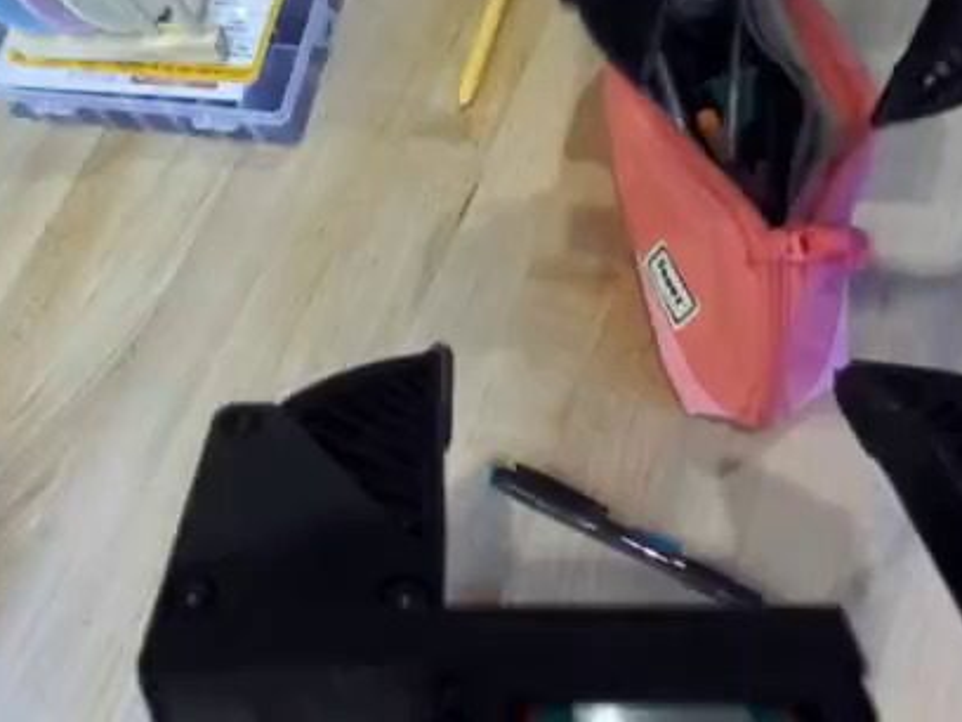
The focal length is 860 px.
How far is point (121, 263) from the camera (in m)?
0.479
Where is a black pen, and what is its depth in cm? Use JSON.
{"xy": [550, 496], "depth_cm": 39.0}
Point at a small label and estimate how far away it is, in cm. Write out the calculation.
Location: (677, 300)
Edges: (651, 252), (687, 318)
Span in pixels = √((687 - 651)² + (318 - 252)²) = 75 px
Physical span ≈ 3.6 cm
Distance from the camera = focal length · physical span / span in pixels = 860 · 3.6 / 75 = 41.3 cm
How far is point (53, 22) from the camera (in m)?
0.433
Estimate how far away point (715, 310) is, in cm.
36.1
